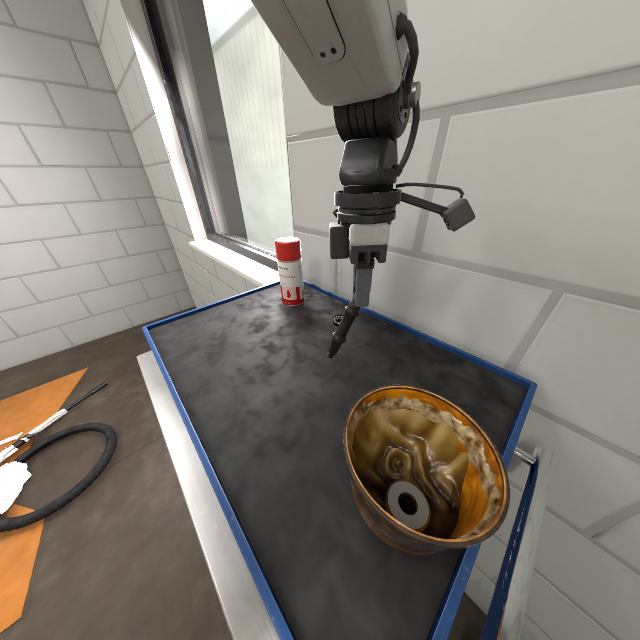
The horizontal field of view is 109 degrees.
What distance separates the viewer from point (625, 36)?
22.6 centimetres

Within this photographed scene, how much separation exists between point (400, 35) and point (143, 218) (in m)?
2.60

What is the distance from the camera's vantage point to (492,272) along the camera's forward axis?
384 mm

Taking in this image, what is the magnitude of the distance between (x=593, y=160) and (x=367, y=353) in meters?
0.40

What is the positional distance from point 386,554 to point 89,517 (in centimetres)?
150.4

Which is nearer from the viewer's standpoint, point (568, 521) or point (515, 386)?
point (515, 386)

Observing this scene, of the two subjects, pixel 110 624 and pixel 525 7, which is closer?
pixel 525 7

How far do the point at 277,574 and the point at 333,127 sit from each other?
72.5 cm

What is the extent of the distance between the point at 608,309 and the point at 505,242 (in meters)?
0.15

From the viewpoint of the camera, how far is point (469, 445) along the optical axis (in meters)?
0.23

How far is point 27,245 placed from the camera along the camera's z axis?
1.64 metres

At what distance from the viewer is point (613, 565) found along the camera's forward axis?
418 millimetres

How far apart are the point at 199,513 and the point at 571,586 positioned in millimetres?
815

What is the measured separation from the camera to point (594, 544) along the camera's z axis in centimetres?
42.9

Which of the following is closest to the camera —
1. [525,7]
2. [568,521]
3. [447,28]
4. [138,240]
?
[525,7]

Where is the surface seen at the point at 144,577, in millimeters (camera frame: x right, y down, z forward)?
(-666, 978, 853)

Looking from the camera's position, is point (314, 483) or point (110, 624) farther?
point (110, 624)

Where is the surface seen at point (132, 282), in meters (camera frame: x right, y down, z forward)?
(-1.788, -0.358, 2.143)

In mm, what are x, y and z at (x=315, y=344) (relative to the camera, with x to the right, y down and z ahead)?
(-10, 53, 490)

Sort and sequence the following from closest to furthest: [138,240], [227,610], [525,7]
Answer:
[227,610]
[525,7]
[138,240]

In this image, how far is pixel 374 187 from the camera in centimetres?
21.5

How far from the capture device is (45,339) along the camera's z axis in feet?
6.22

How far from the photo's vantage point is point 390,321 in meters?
0.55
